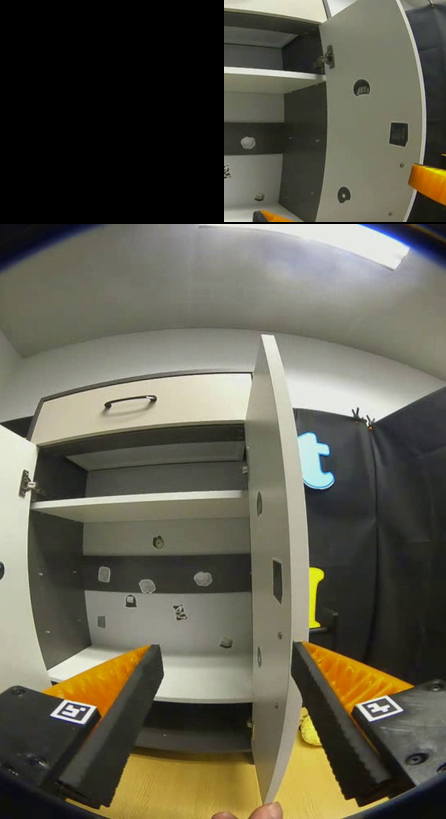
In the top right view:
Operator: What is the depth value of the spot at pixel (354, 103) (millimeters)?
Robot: 506 mm
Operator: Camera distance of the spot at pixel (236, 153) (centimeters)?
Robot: 69.3 cm
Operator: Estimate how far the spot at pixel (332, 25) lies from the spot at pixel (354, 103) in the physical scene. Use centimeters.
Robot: 21.8 cm
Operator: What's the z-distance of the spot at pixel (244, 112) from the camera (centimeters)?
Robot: 71.7 cm
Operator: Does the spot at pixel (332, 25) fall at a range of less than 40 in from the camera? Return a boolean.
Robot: true
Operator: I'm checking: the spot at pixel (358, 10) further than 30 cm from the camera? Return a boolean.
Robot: true
